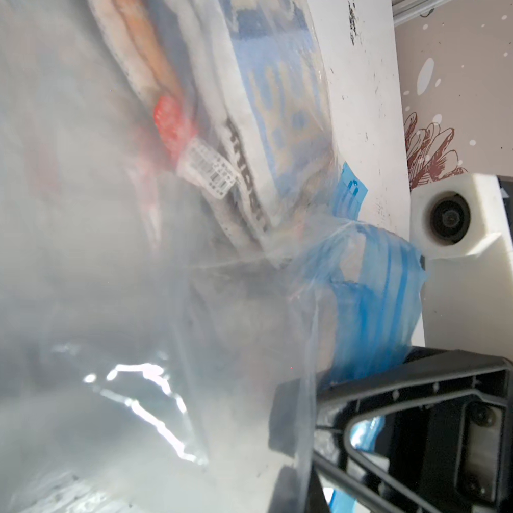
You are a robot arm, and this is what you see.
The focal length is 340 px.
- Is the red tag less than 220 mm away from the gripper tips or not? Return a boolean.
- True
